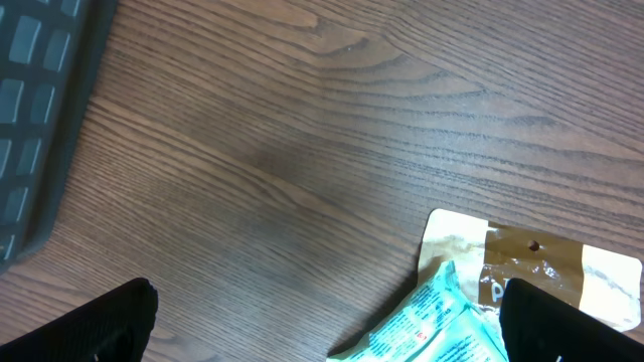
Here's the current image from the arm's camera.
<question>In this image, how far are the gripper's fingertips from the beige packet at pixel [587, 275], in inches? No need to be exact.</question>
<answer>About 10 inches</answer>
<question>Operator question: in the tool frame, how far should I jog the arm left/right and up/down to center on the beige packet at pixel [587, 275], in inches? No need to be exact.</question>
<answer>Right 8 inches, then down 4 inches</answer>
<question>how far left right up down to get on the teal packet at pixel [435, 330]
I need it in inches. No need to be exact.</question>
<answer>Right 3 inches, then down 5 inches</answer>
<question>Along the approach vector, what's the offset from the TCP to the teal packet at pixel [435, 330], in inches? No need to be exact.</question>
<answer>About 3 inches</answer>
